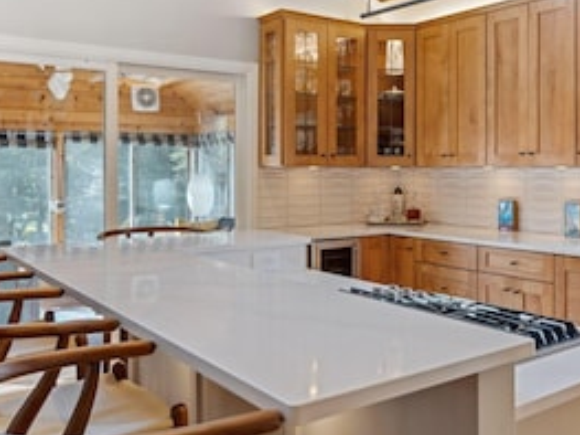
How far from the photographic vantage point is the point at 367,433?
1.46 meters

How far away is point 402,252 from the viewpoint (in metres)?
4.69

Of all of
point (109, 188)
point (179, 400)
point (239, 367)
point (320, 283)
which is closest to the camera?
point (239, 367)

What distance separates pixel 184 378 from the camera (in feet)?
7.47

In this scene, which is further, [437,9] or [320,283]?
[437,9]

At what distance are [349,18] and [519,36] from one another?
1.59 meters

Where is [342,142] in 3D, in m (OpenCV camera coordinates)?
(0.40, -0.56, 4.90)

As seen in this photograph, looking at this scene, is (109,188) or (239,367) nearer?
(239,367)

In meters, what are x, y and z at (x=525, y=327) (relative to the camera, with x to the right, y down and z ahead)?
(0.57, 0.27, 1.56)

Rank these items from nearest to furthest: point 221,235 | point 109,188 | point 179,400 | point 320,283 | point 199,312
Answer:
1. point 199,312
2. point 320,283
3. point 179,400
4. point 221,235
5. point 109,188

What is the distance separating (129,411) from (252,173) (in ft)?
10.3

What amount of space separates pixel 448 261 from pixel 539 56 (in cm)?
144

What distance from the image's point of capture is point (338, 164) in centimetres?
488

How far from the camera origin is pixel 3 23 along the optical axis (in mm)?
4047

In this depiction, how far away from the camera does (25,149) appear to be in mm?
4253

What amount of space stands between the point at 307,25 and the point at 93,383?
3.73 m

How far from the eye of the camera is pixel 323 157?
190 inches

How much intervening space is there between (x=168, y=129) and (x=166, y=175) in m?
0.31

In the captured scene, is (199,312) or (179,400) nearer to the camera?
(199,312)

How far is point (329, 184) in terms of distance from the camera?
17.3ft

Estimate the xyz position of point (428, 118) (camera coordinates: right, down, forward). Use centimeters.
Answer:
(104, -74, 483)

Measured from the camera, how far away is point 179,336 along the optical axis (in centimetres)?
131

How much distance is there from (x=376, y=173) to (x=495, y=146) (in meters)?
1.34
